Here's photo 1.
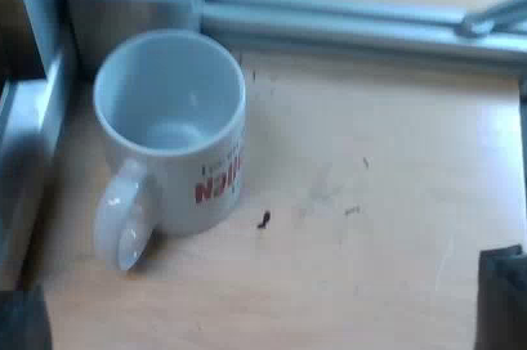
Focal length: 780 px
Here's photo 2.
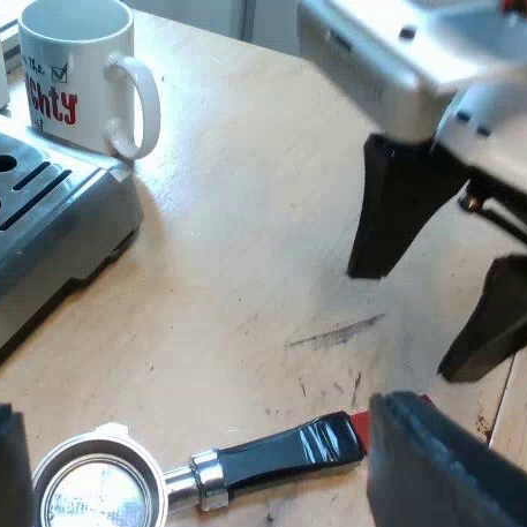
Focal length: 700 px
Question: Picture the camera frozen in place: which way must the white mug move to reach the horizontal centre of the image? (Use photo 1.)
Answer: right

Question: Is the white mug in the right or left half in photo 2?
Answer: left

